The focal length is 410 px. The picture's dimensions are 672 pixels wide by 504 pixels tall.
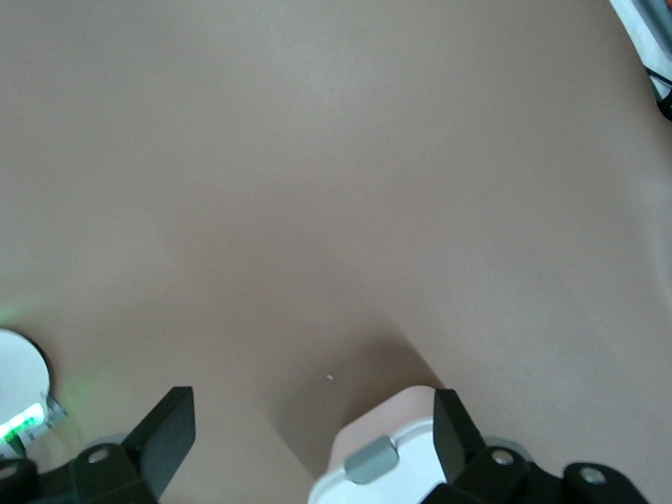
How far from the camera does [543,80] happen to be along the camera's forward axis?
0.532 metres

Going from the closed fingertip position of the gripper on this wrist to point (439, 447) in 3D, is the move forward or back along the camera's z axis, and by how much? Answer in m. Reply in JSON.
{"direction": "back", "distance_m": 0.022}

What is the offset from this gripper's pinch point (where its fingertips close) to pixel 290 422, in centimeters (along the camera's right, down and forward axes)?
(-6.7, 19.9, 47.4)

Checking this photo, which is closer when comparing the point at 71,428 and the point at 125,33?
the point at 125,33

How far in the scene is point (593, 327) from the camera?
58.9cm

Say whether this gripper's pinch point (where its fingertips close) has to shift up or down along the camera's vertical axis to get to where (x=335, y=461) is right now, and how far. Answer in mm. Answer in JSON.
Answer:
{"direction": "down", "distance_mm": 207}

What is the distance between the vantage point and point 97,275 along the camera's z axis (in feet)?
2.001

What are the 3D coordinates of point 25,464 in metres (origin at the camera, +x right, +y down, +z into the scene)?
(-0.078, 0.052, 0.101)

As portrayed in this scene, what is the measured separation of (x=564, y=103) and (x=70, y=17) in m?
0.671

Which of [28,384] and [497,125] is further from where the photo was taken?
[28,384]

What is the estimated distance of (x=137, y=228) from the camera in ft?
1.948

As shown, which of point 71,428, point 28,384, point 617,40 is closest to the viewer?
point 617,40

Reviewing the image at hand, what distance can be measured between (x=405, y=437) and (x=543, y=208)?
0.357 metres

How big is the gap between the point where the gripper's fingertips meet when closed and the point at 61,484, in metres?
0.087

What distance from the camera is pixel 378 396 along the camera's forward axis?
623mm

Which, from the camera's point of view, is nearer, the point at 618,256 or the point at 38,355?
the point at 618,256

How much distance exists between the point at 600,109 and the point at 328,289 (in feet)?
1.445

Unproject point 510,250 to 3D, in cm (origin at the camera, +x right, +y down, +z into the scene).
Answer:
(24.3, -0.9, 57.4)

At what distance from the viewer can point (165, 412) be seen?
12.9cm

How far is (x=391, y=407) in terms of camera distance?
22.24 inches

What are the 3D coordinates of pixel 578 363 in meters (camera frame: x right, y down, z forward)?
(0.354, 0.159, 0.600)

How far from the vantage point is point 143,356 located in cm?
63.1

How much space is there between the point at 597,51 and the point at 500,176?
0.643ft

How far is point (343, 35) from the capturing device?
0.533m

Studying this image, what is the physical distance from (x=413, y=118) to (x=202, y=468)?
2.087 ft

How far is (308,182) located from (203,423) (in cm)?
41.7

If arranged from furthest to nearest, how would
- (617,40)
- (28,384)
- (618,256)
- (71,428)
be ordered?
(71,428) → (28,384) → (618,256) → (617,40)
